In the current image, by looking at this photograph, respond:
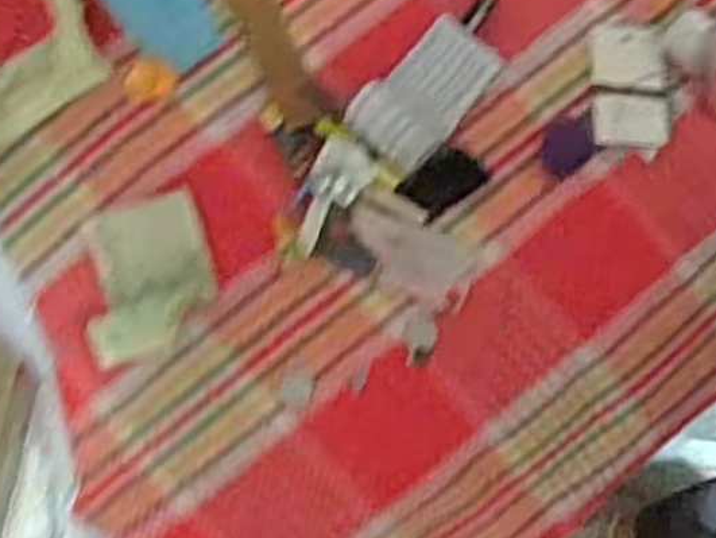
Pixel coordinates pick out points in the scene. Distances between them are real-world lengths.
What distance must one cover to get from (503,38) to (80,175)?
25.7 cm

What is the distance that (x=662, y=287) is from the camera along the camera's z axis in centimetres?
59.5

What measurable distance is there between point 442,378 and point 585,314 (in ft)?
0.299

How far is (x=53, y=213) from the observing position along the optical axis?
0.607 metres

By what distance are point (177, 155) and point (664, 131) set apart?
27.7cm

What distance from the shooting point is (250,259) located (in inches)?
23.19

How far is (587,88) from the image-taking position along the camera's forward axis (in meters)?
0.596

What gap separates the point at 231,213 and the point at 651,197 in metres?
0.240

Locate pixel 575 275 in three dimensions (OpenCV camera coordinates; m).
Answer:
(0.125, 0.004, 0.594)

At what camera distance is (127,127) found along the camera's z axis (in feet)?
1.970

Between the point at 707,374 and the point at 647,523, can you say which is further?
the point at 647,523

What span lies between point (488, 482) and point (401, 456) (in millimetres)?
56

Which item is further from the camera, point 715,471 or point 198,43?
point 715,471

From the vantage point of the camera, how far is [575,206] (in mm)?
592

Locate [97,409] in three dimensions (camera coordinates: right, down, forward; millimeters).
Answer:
(-145, 79, 595)

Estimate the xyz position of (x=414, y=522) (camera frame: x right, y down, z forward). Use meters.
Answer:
(0.032, 0.142, 0.581)

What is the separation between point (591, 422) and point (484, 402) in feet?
0.222

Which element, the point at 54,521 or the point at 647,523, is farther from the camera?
the point at 647,523

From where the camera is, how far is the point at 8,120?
0.603 m

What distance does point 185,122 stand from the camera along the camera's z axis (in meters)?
0.599

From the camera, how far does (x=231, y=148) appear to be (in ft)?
1.952
